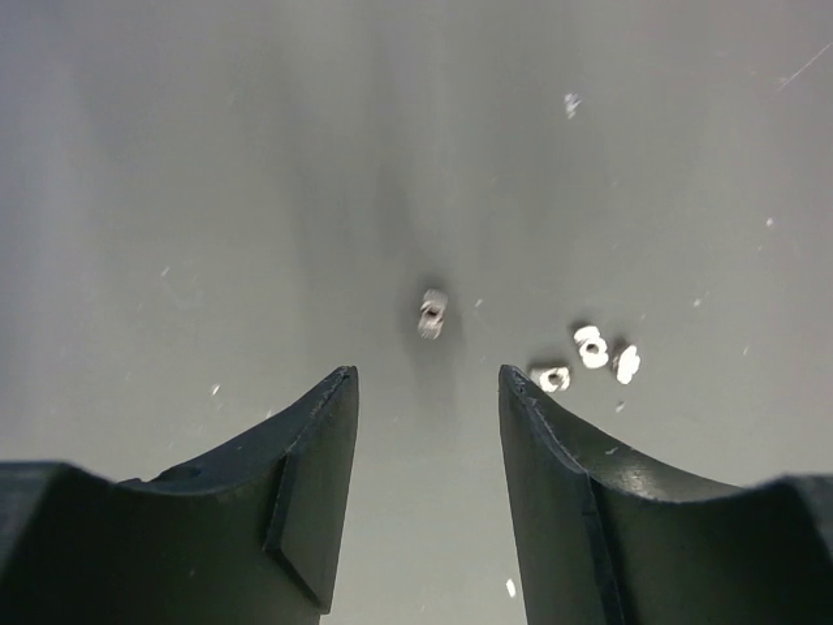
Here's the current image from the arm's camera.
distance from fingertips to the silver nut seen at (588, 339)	0.06 m
